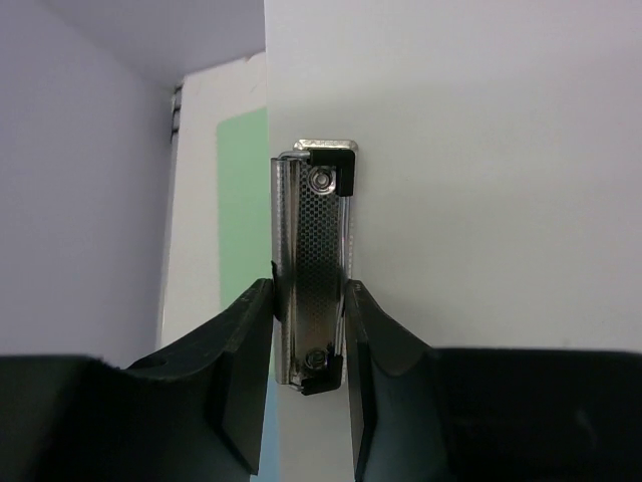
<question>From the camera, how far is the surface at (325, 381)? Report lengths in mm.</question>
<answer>The surface at (325, 381) lies at roughly 158mm from the camera.</answer>
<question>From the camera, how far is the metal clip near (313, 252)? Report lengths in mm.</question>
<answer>The metal clip near (313, 252) lies at roughly 140mm from the camera.</answer>
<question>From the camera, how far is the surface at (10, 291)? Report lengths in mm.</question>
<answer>The surface at (10, 291) lies at roughly 316mm from the camera.</answer>
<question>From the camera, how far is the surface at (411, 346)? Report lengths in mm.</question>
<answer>The surface at (411, 346) lies at roughly 83mm from the camera.</answer>
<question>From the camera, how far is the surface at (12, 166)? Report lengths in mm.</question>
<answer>The surface at (12, 166) lies at roughly 328mm from the camera.</answer>
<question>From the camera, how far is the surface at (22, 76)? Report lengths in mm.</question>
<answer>The surface at (22, 76) lies at roughly 343mm from the camera.</answer>
